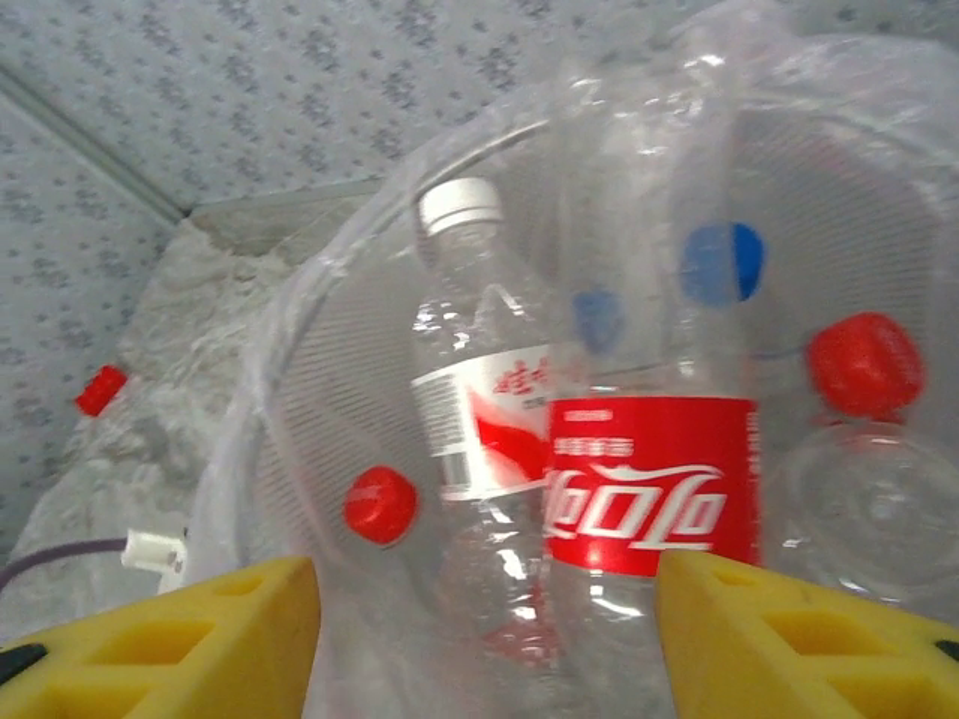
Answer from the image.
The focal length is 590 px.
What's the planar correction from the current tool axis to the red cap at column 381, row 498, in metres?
left by 0.04 metres and down by 0.08 metres
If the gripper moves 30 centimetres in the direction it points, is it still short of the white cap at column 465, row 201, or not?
no
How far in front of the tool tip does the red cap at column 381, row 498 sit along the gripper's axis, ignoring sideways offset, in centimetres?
about 12 centimetres
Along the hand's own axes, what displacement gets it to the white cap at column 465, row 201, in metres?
left by 0.01 metres, up by 0.03 metres and forward by 0.16 metres
